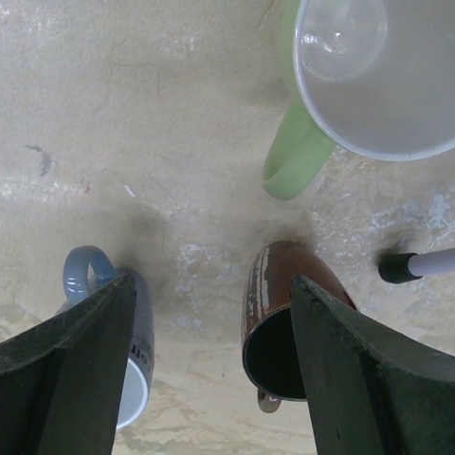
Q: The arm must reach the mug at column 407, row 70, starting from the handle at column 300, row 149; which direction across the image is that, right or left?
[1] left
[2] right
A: 2
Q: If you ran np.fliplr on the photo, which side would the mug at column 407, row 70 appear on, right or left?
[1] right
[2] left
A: 2
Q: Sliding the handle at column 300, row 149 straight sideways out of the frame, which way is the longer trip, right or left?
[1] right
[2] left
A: 2
